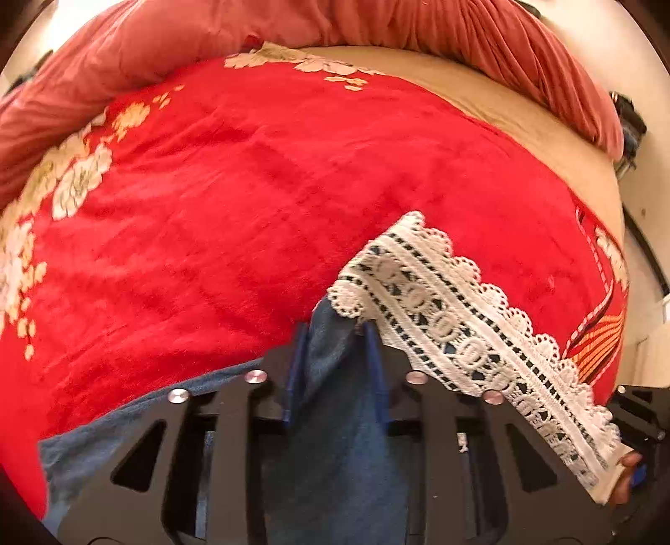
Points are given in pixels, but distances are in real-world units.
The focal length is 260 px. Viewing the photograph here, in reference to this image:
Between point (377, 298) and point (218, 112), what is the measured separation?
24.5cm

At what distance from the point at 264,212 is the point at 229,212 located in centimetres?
2.4

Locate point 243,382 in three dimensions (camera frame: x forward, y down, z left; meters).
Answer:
(0.073, 0.037, 0.029)

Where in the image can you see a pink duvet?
[376,25]

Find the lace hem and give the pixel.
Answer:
[461,326]

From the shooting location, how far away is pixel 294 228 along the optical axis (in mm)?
140

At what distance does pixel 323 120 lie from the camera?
0.628 feet

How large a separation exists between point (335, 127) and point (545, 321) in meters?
0.202

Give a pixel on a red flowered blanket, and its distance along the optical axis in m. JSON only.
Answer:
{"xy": [260, 175], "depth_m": 0.161}

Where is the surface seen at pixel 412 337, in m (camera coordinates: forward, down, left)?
(0.099, 0.028, -0.032)

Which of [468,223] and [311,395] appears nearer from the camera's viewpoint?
[311,395]

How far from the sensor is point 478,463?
1.92 inches

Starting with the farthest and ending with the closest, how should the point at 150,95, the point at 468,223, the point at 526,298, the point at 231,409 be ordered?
the point at 150,95 → the point at 468,223 → the point at 526,298 → the point at 231,409

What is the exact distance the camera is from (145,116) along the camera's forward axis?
0.223 metres

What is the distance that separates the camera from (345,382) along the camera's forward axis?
9.1cm

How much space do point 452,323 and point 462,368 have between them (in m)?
0.019

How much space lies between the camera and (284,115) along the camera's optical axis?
0.197m

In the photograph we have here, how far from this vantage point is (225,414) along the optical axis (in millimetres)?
59

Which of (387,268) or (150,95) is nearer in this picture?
(387,268)

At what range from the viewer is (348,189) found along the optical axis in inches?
6.00
